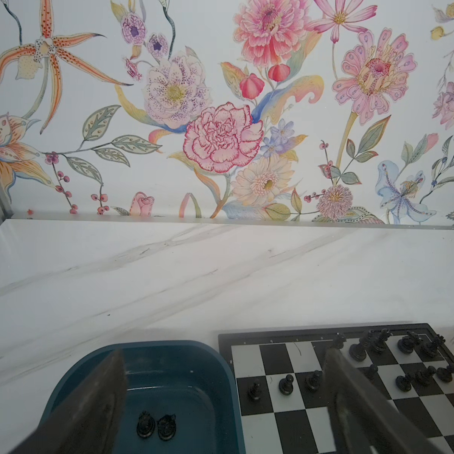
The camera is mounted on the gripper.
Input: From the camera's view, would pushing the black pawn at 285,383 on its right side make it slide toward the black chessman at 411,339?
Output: no
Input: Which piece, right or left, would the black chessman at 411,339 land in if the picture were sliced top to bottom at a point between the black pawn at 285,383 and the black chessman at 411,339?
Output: right
